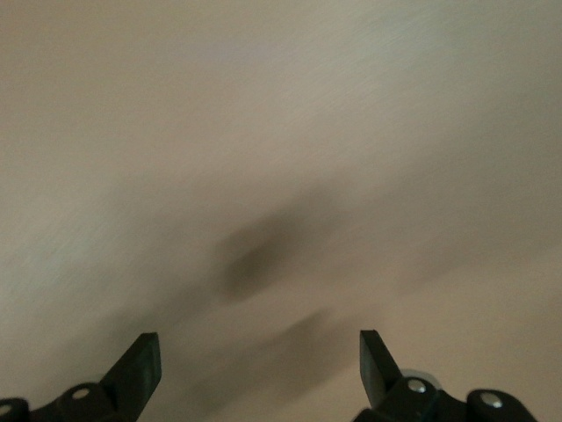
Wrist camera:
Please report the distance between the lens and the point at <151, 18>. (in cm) 16.8 cm.
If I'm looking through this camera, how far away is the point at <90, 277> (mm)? 189 mm.
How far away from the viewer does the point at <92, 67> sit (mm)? 171 mm.
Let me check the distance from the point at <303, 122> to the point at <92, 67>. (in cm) 11.1 cm.
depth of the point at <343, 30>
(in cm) 17.1 cm.
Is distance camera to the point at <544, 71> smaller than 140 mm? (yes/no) No.
